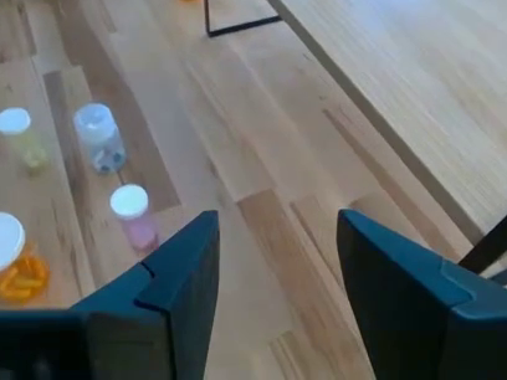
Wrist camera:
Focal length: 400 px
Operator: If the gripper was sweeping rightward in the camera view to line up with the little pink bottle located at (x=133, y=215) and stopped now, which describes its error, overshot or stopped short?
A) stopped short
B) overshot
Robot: B
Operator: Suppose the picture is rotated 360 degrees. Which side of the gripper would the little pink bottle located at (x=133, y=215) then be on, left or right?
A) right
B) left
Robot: B
